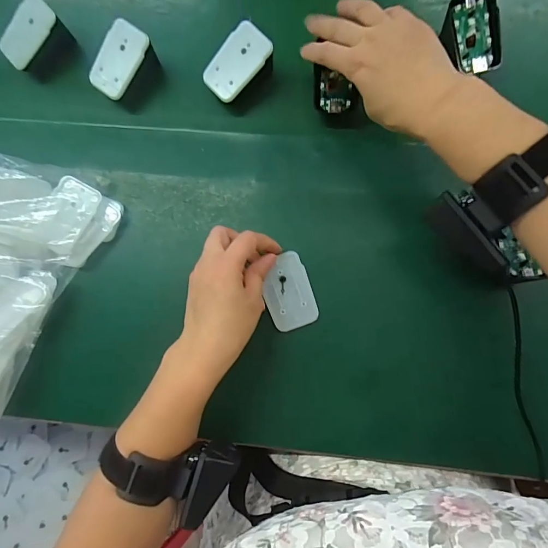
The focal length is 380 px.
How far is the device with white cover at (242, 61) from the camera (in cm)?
37.5
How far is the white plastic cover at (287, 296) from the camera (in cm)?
35.6
